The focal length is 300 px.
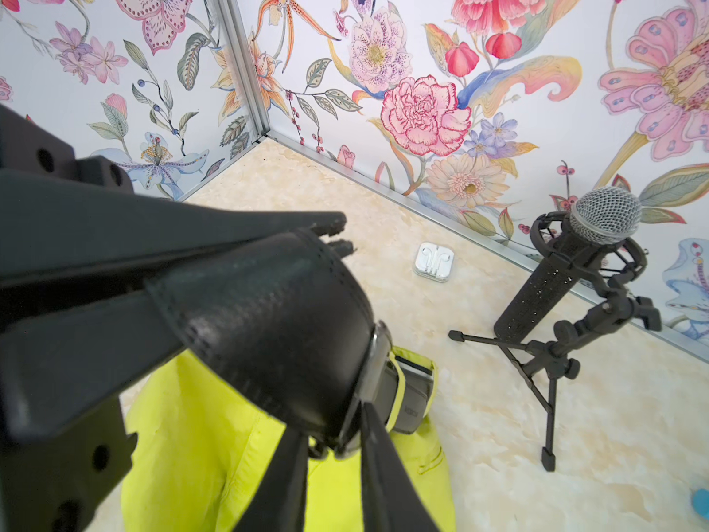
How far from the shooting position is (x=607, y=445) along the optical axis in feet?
1.275

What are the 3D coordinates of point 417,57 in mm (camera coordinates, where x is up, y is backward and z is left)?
(282, -429, -89)

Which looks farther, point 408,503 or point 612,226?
point 612,226

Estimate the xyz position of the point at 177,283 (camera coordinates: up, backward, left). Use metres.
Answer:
(-0.003, -0.060, 0.038)

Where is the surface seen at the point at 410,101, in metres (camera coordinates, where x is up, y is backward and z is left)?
(0.249, -0.479, -0.088)

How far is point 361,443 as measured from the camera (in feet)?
0.275

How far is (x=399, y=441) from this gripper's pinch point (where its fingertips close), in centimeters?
28.5

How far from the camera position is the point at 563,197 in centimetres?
44.4

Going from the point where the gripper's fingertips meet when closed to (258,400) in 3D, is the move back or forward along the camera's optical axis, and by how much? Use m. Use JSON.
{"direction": "back", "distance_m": 0.033}

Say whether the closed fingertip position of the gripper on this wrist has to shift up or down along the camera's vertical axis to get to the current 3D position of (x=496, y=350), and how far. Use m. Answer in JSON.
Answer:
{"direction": "down", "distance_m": 0.065}

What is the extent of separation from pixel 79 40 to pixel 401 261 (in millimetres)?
622

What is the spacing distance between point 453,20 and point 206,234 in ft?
1.461

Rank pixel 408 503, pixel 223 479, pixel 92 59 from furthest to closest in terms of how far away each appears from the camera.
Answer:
pixel 92 59, pixel 223 479, pixel 408 503

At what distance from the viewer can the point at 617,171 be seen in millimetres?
385

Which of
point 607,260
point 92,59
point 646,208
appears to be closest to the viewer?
point 607,260

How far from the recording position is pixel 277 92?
0.664 meters

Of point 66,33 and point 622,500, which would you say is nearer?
point 622,500

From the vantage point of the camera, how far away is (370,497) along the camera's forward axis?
0.232ft

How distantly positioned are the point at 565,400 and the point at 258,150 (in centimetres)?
72.6

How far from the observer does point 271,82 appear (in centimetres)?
65.1

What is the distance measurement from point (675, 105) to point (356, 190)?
436 millimetres

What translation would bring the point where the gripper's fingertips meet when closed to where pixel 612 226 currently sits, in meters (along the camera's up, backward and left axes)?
(0.081, -0.188, -0.238)

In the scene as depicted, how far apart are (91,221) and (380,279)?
46.5 cm

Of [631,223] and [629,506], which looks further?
[629,506]

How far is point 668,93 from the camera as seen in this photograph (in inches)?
12.47

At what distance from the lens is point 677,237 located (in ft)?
1.308

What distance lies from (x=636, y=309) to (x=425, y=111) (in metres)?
0.359
